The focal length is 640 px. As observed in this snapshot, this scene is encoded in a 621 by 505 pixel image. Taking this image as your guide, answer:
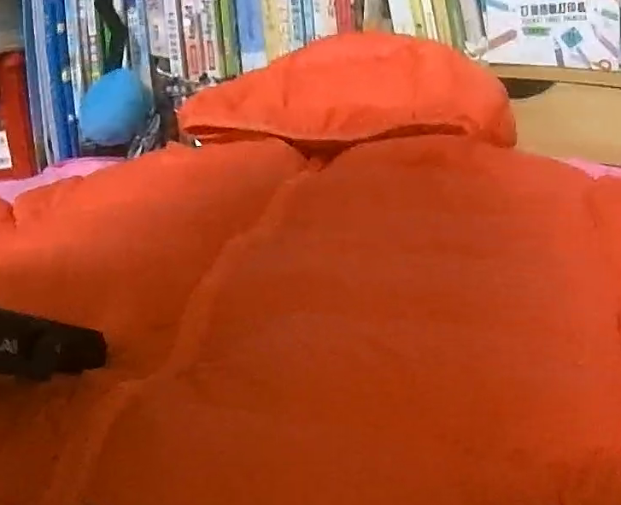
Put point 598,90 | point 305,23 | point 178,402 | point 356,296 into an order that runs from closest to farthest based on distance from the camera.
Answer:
point 178,402 < point 356,296 < point 598,90 < point 305,23

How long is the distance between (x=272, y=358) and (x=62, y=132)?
0.55 metres

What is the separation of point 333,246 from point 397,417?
4.84 inches

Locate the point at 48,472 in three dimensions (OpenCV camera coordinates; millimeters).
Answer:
(-75, 59, 163)

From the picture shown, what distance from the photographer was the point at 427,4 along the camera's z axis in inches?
23.05

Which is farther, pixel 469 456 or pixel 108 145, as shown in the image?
pixel 108 145

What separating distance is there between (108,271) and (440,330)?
0.512 feet

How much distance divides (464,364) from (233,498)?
0.278 feet

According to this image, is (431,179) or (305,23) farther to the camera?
(305,23)

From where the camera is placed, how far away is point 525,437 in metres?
0.16

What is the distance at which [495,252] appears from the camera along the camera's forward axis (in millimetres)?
267

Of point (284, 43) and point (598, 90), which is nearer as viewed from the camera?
point (598, 90)

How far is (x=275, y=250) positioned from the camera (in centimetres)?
28.7

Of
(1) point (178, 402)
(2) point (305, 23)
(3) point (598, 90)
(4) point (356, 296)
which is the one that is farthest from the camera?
(2) point (305, 23)

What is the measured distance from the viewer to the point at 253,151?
1.404ft

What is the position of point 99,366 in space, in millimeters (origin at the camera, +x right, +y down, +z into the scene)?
(-75, 38, 216)

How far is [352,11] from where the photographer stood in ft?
1.80

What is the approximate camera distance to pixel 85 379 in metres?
0.20

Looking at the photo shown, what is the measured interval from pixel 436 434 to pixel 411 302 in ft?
0.24

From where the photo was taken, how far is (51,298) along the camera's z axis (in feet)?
0.88

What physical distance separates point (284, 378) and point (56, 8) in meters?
0.58

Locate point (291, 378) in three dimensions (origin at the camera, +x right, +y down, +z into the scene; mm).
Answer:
(-6, 39, 195)

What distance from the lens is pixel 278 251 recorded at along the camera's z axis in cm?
28.6
